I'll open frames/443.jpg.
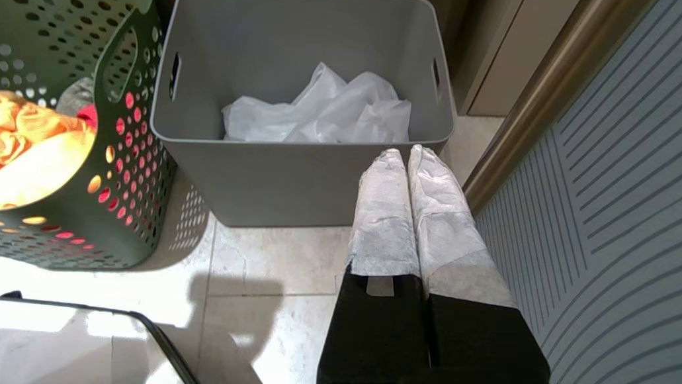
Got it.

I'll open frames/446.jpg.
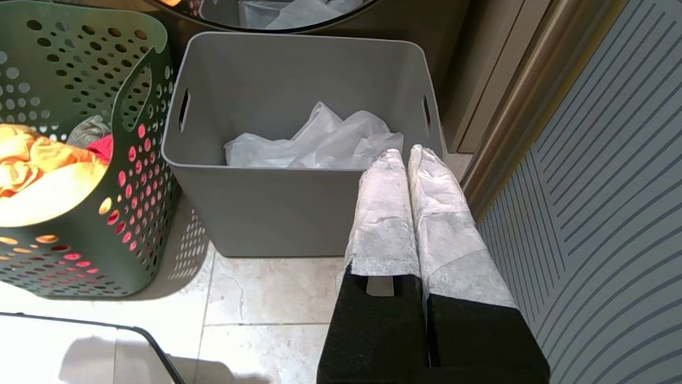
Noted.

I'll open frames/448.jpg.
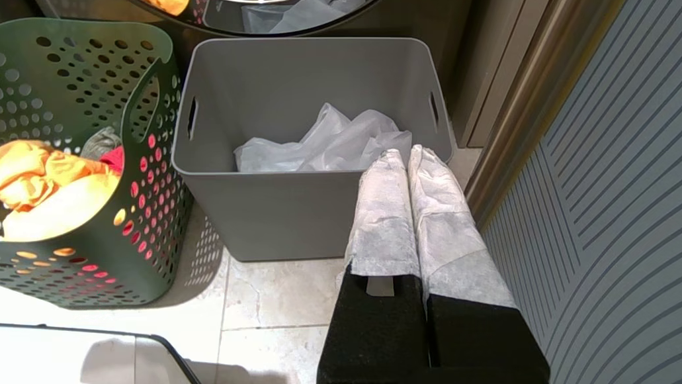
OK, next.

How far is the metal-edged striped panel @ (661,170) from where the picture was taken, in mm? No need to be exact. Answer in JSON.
{"answer_mm": 244}
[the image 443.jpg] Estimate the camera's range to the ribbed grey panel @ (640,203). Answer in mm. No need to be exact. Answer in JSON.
{"answer_mm": 253}
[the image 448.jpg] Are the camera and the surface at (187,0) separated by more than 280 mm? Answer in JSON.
{"answer": true}
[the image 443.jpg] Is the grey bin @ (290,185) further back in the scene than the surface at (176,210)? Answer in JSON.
{"answer": false}
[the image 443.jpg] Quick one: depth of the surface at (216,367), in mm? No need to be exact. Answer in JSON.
{"answer_mm": 644}
